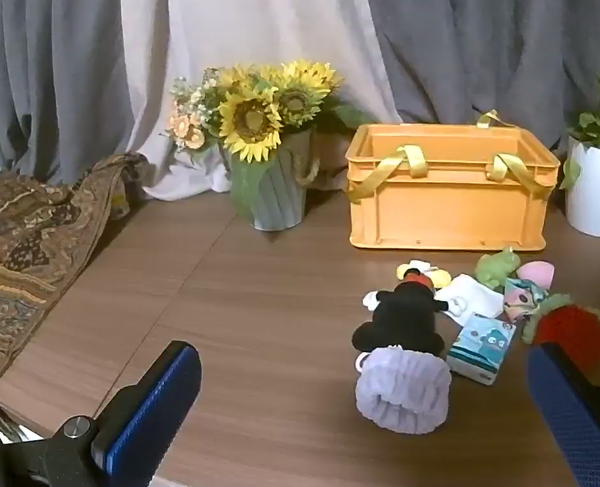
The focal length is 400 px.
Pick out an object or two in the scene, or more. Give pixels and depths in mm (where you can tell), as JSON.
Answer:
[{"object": "wooden table", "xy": [265, 303], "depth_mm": 502}, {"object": "lavender fuzzy band", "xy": [403, 388]}, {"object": "black plush doll", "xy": [399, 317], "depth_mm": 387}]

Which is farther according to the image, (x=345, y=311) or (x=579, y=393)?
(x=345, y=311)

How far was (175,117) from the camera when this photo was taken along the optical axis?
1.744ft

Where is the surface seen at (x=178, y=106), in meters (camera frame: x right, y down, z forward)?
(-0.178, -0.191, 0.524)

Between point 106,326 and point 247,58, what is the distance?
19.26 inches

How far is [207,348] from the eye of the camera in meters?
0.443

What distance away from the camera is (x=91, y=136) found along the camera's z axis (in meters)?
0.807

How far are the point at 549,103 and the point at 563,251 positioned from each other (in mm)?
262

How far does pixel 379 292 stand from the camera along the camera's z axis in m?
0.452

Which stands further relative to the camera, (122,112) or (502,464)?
(122,112)

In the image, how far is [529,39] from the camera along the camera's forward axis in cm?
49.0

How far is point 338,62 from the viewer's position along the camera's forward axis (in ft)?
2.064

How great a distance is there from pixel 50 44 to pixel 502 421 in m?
1.068

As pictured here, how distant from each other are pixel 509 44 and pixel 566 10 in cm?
14.6

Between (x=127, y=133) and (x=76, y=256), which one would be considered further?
(x=127, y=133)

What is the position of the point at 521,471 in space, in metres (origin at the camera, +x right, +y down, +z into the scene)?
(0.175, 0.194, 0.251)

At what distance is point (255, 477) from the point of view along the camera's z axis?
0.295 metres

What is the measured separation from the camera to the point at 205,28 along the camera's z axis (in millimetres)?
618
